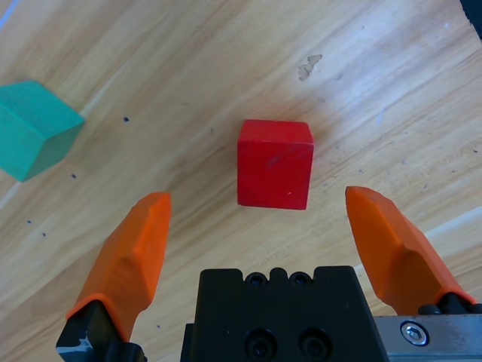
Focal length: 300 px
Let's figure out how wide the red cube at (276, 163) is.
Answer:
Somewhere near 1.5 inches.
Please tell me the depth of the green cube at (34, 128) as seen from the camera.
Answer:
About 6.5 inches from the camera.
